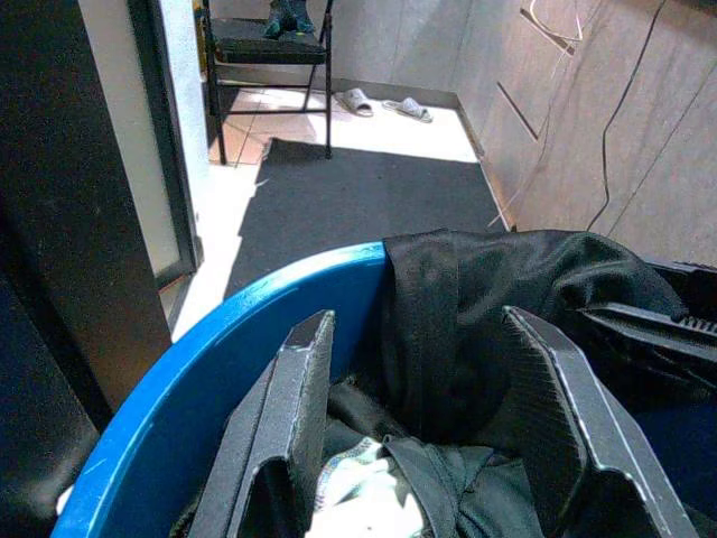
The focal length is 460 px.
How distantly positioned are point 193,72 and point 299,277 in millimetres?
983

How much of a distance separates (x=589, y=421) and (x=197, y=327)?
0.15 metres

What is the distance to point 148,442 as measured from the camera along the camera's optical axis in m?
0.15

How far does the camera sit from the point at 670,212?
2.677 feet

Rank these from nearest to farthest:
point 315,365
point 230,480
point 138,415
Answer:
point 230,480 < point 315,365 < point 138,415

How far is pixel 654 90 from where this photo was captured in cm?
89.0

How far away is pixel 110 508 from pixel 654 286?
233 mm

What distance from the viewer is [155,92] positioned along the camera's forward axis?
871 mm

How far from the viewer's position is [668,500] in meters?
0.06

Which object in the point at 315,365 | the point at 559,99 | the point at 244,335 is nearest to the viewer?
the point at 315,365

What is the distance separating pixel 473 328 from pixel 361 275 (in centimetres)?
6.3

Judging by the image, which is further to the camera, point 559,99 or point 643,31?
point 559,99

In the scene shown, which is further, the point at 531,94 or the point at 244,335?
the point at 531,94

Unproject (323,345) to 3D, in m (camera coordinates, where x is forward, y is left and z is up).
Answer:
(0.095, 0.008, -0.016)

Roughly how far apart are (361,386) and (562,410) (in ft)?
0.67

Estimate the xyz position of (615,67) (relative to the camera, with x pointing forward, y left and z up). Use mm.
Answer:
(1012, -567, 448)

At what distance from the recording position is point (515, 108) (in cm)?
146.7

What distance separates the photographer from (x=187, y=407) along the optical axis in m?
0.17

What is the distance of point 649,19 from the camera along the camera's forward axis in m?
0.92

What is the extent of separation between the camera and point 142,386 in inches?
6.33

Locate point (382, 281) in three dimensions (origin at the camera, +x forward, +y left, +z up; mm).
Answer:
(244, -11, -7)

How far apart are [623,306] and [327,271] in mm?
140

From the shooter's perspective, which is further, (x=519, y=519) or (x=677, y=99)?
(x=677, y=99)
